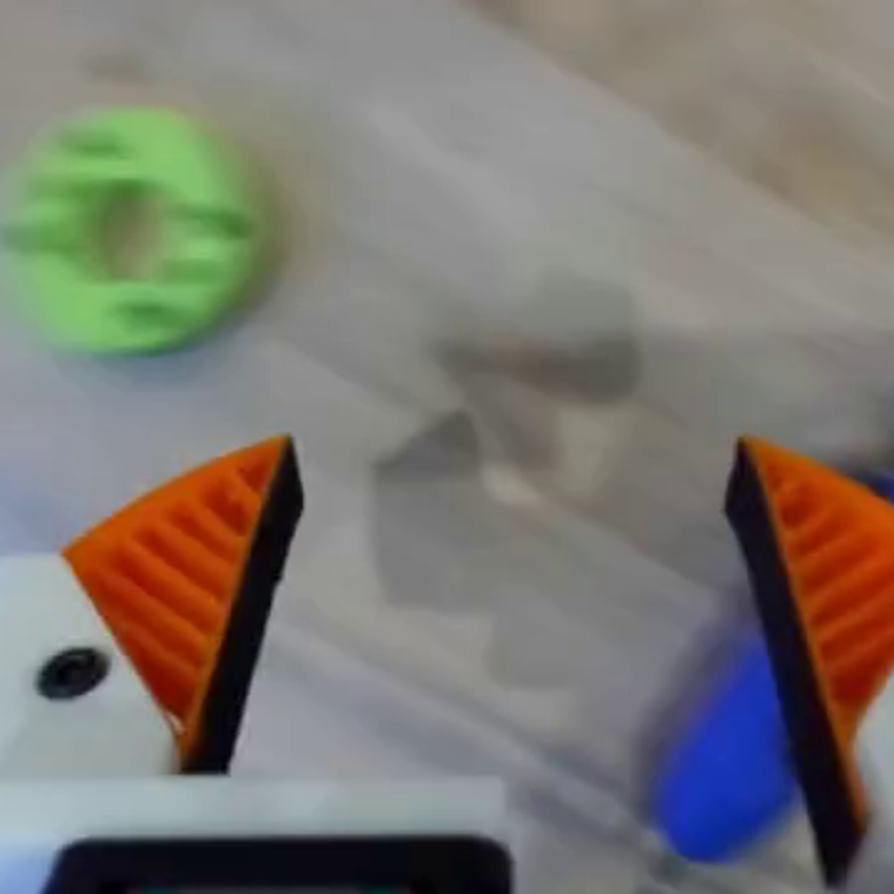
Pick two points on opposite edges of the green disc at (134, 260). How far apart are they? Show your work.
Physical size ≈ 8.8 cm
Opposite edges: (134, 110), (134, 351)
Size in pixels = 351 − 110 = 241 px
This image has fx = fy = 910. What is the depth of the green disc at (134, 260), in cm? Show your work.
Depth = focal length × physical size / size in pixels = 910 × 8.8 / 241 = 33.2 cm
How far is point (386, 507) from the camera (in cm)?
35.1
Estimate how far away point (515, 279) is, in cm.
34.5
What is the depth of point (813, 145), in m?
0.338
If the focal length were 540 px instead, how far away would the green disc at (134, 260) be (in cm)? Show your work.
Depth = focal length × physical size / size in pixels = 540 × 8.8 / 241 = 19.7 cm
